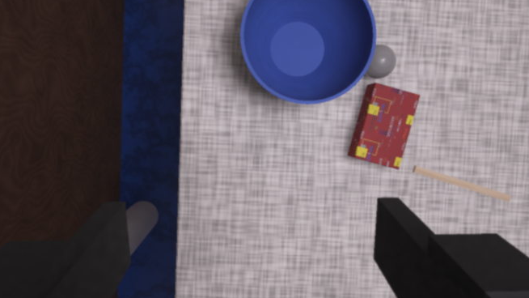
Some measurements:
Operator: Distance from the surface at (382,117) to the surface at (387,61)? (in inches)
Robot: Roughly 2.5 inches
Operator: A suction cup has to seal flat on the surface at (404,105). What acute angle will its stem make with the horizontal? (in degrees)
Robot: Roughly 90°
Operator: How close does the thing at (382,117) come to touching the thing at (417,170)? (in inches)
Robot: Roughly 1.2 inches
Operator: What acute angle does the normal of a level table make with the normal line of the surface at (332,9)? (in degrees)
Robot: Roughly 60°
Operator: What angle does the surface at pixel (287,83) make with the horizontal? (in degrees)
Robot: Roughly 54°
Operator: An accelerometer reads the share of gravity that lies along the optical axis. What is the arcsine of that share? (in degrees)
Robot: Roughly 84°
